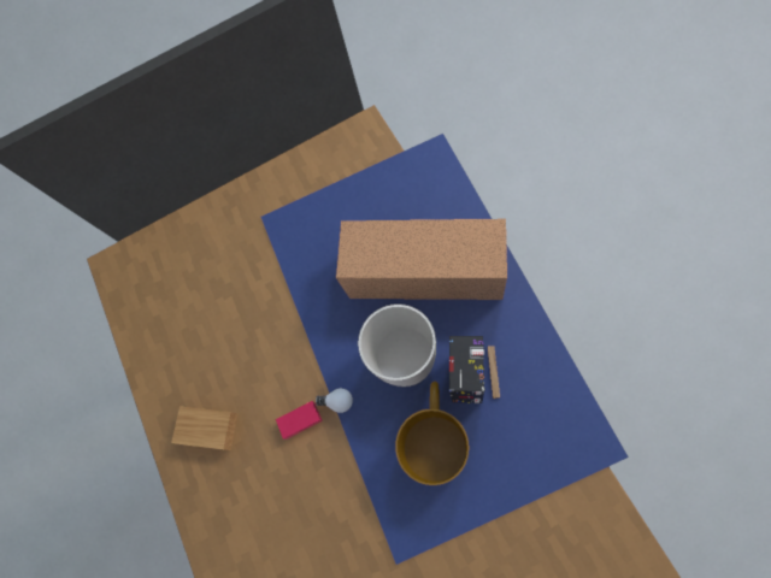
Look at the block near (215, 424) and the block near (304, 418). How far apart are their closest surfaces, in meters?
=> 0.060
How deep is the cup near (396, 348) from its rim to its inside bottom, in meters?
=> 0.085
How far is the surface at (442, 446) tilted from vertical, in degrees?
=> 90
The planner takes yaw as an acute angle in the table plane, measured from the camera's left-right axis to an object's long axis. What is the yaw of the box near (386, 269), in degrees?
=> 3
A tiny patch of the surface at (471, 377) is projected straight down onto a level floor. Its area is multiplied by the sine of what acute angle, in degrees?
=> 90
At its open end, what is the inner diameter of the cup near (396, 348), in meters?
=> 0.088
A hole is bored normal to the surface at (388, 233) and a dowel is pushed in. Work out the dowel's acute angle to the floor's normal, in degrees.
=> 0
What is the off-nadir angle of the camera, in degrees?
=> 20
